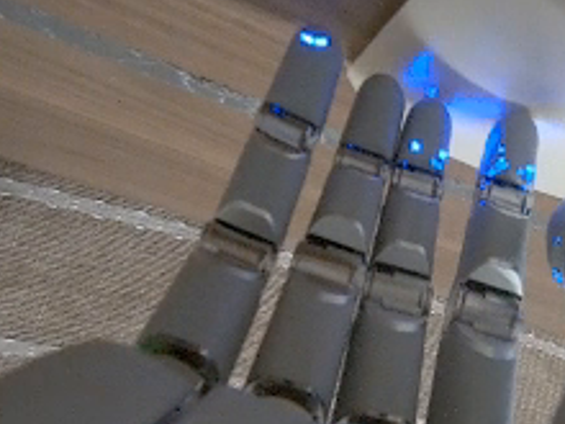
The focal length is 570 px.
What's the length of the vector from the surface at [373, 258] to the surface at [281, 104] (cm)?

Straight line: 3.7cm.

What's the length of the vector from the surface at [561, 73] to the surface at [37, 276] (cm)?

Straight line: 43.0cm.

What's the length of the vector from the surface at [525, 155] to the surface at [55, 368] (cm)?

Straight line: 10.8cm.

